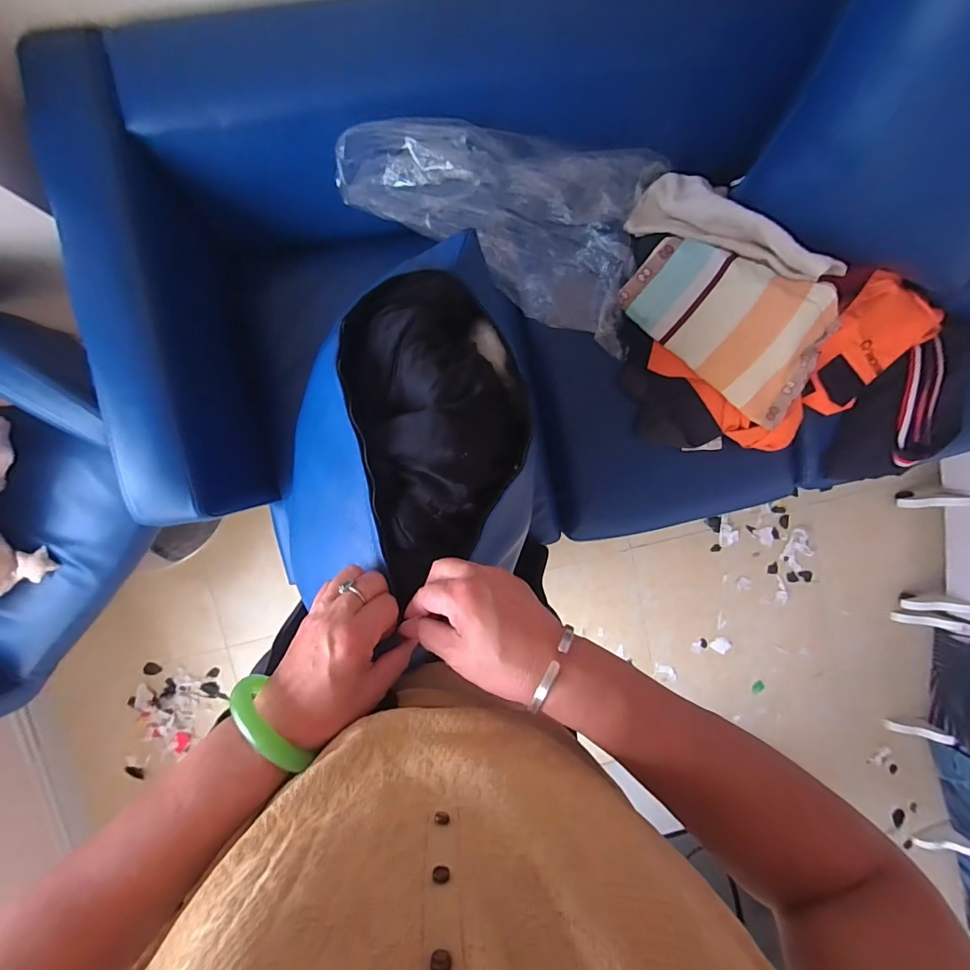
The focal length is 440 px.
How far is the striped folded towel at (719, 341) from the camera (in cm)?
76.8
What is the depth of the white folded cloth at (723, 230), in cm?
75.3
